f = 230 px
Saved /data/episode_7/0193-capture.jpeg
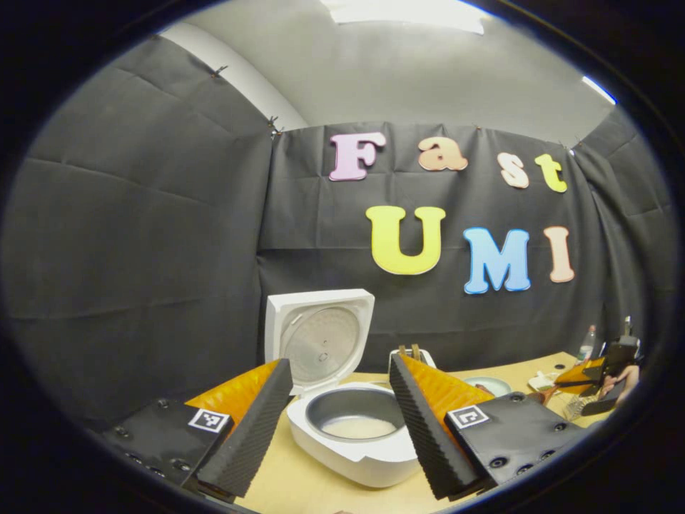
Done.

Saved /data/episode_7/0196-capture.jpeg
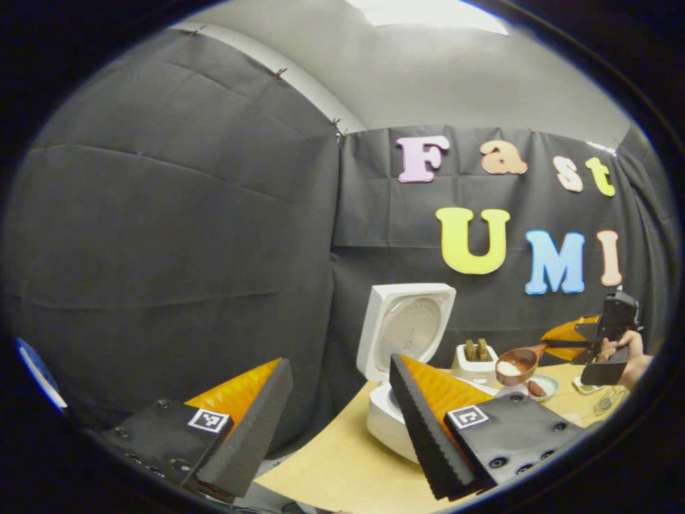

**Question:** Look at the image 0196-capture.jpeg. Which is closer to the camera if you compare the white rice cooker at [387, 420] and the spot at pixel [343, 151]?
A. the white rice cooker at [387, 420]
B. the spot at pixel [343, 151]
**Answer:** A

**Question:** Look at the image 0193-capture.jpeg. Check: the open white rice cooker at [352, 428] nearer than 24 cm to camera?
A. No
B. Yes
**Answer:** A

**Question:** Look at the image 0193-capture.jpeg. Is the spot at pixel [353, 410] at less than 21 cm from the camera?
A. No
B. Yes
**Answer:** A

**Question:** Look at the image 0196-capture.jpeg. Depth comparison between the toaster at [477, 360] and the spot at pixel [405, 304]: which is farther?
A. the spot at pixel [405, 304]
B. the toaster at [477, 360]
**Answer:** B

